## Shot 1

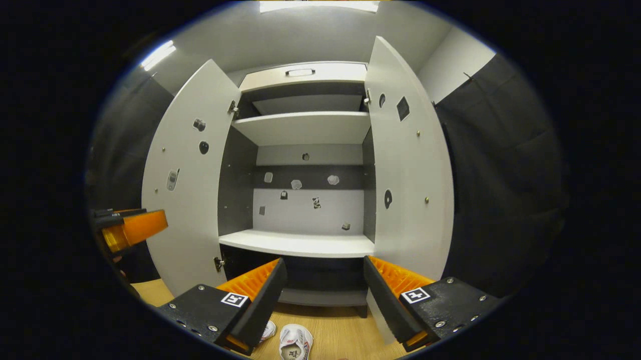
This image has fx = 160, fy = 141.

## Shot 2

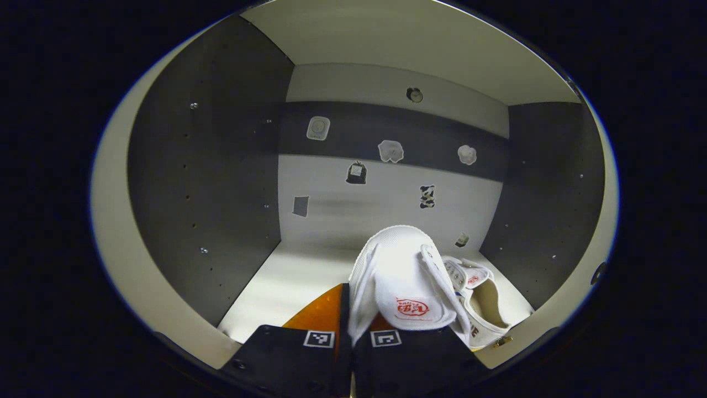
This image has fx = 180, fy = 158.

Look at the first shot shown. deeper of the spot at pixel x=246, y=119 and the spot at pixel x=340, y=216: The spot at pixel x=340, y=216
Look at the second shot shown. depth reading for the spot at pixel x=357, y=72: 22.6 cm
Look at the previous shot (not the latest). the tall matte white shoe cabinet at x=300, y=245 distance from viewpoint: 46.5 cm
